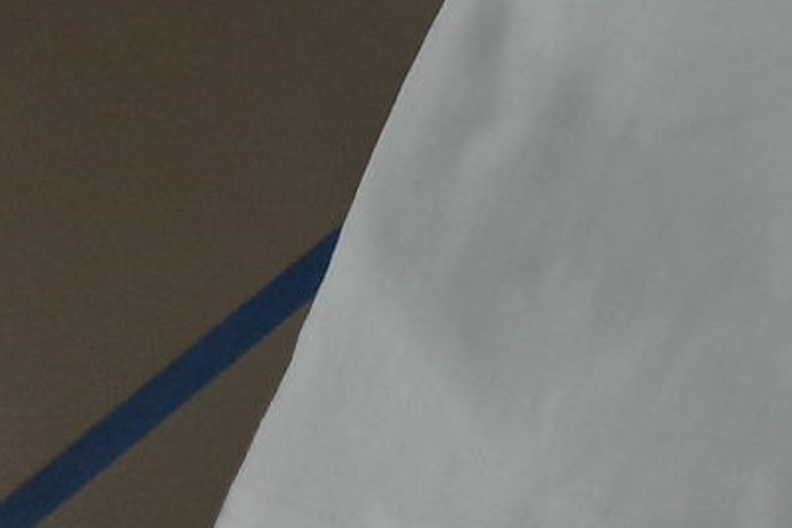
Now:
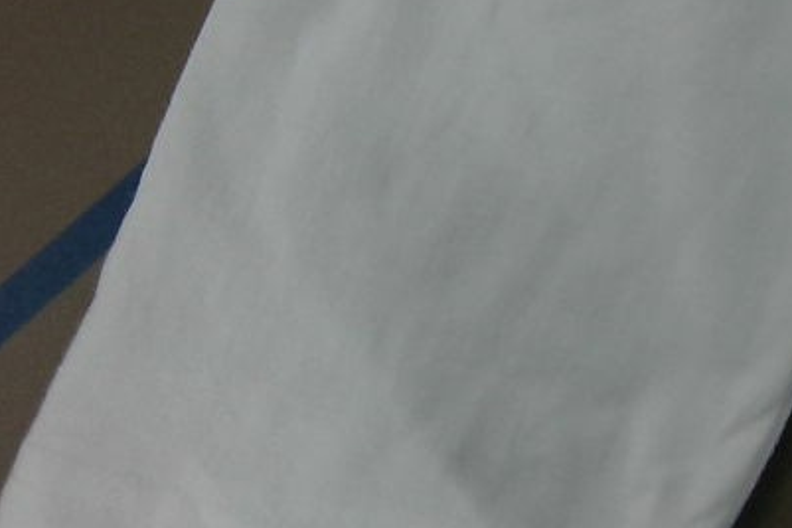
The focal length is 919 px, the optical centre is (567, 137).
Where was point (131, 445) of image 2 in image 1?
[325, 489]
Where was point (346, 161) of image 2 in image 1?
[507, 252]
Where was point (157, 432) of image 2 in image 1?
[347, 478]
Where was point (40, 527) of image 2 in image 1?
out of view
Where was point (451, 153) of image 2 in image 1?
[596, 248]
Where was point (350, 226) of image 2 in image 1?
[511, 308]
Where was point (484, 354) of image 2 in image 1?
[626, 422]
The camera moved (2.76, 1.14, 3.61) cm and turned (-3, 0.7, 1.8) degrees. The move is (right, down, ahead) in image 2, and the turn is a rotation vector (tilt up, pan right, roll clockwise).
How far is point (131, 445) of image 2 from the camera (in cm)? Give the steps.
In image 1: (325, 489)
Lens distortion: small
Corrected for the turn = (325, 489) rotated by (3, -0.7, -1.8) degrees = (328, 443)
Disparity in x = 328 - 131 = 197 px
Pixels from centre = 328 - 567 = -239 px
Depth = (focal length * move right - pixels from centre * move ahead) / disparity = (919 * 2.76 - (-239) * 3.61) / 197 = (2536.44 - (-862.79)) / 197 = 3399.23 / 197 = 17.3 cm
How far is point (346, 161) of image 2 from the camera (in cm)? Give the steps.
In image 1: (507, 252)
Lens distortion: small
Corrected for the turn = (507, 252) rotated by (3, -0.7, -1.8) degrees = (499, 205)
Disparity in x = 499 - 346 = 153 px
Pixels from centre = 499 - 567 = -68 px
Depth = (focal length * move right - pixels from centre * move ahead) / disparity = (919 * 2.76 - (-68) * 3.61) / 153 = (2536.44 - (-245.48)) / 153 = 2781.92 / 153 = 18.2 cm
